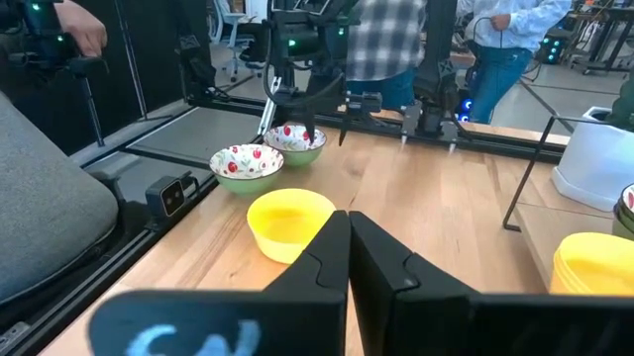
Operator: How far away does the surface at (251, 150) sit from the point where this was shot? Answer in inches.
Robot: 18.4
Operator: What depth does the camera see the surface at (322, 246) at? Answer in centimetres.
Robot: 7.5
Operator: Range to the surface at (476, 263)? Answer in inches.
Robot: 14.9
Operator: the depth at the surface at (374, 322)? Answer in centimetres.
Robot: 7.2
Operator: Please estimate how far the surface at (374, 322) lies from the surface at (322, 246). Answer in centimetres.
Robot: 2.1
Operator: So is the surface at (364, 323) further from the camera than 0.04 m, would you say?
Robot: yes
